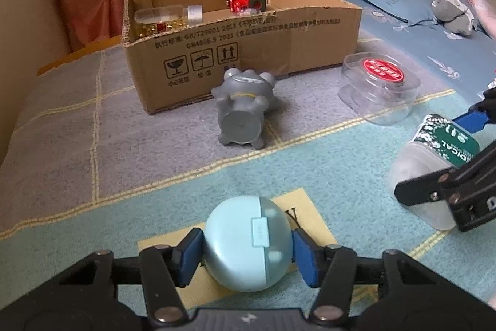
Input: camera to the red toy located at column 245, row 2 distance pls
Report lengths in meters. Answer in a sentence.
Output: The depth of the red toy located at column 245, row 2 is 0.371 m.
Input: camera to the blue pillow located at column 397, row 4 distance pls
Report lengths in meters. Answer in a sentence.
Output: The depth of the blue pillow located at column 397, row 4 is 0.781 m.
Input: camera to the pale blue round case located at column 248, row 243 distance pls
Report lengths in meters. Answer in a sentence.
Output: The depth of the pale blue round case located at column 248, row 243 is 0.135 m.
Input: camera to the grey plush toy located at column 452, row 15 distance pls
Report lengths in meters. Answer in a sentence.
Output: The depth of the grey plush toy located at column 452, row 15 is 0.732 m.
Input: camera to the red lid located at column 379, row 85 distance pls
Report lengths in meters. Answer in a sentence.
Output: The depth of the red lid located at column 379, row 85 is 0.214 m.
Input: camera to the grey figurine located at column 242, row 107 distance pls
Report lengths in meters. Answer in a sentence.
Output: The depth of the grey figurine located at column 242, row 107 is 0.191 m.
